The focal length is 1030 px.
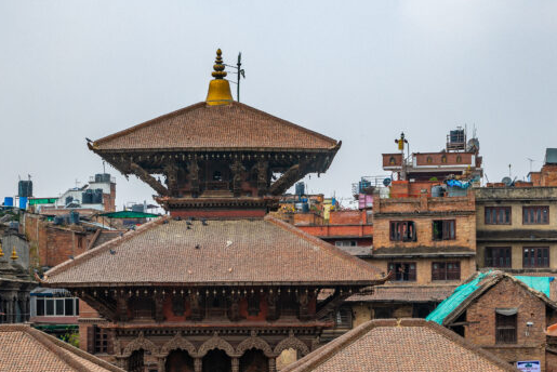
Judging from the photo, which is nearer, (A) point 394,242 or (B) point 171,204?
(B) point 171,204

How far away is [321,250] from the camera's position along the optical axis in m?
36.7

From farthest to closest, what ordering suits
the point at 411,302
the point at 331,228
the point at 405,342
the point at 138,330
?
the point at 331,228, the point at 411,302, the point at 138,330, the point at 405,342

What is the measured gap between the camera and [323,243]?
123 feet

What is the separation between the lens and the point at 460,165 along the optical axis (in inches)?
2904

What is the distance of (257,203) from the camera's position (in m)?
39.1

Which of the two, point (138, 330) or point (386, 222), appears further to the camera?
point (386, 222)

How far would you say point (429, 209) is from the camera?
185 ft

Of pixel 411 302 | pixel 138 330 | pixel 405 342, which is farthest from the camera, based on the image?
pixel 411 302

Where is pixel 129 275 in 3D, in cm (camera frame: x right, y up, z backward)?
(-513, -306, -3502)

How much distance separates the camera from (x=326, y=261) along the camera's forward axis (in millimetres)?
35914

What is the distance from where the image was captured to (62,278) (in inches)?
1363

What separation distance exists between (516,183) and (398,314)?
58.4ft

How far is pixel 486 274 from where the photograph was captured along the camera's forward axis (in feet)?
146

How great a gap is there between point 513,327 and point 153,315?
14.4 meters

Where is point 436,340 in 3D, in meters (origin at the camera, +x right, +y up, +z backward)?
(3.30, -3.22, -21.43)

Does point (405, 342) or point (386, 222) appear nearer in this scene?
point (405, 342)

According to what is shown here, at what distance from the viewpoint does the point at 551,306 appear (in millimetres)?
40990

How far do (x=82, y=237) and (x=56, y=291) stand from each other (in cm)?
1031

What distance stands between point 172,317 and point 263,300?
3274 millimetres

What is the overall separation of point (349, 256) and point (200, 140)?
7.26 m

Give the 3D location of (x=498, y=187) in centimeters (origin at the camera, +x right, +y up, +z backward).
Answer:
(1287, -12, -6078)

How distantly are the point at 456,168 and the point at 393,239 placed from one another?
1873 centimetres
